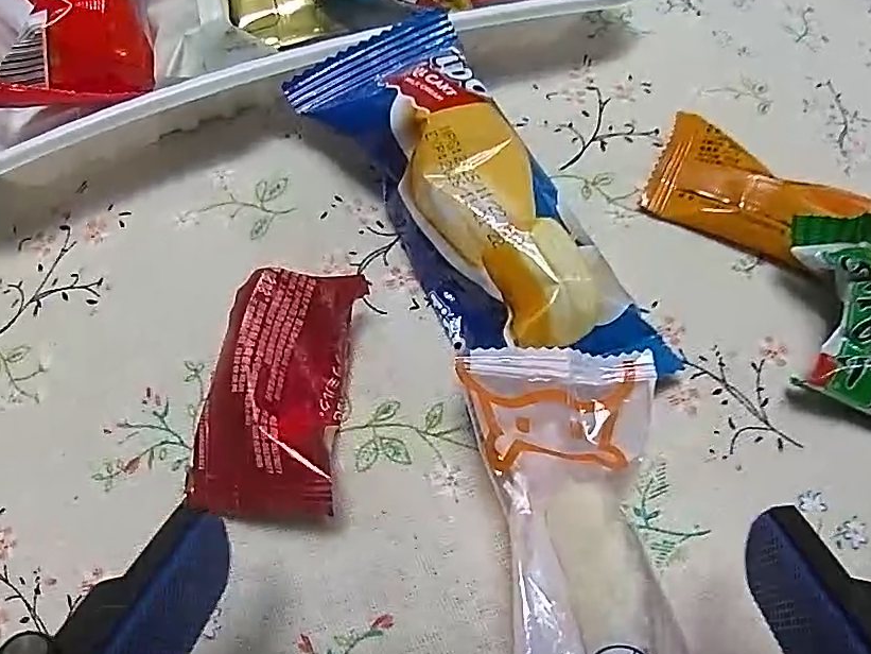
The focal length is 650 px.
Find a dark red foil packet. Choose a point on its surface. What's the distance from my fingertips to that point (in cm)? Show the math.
Where the fingertips would meet: pixel (481, 504), depth ≈ 13.1 cm
Dark red foil packet: pixel (278, 391), depth ≈ 15.3 cm
Forward = object depth − fingertip depth = 15.3 − 13.1 = 2.2 cm
Right of the fingertips ≈ -4.9 cm
Down from the fingertips ≈ -2.1 cm
Distance = √(forward² + right² + down²) = √(2.2² + (-4.9)² + (-2.1)²) = 5.8 cm
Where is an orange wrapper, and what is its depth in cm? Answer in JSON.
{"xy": [730, 191], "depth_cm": 20.6}
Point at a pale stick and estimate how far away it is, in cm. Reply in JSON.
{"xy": [591, 583], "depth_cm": 14.5}
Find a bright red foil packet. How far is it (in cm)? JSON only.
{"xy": [82, 20], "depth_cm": 19.1}
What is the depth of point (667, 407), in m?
0.18
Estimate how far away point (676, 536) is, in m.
0.16
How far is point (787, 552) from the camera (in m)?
0.09
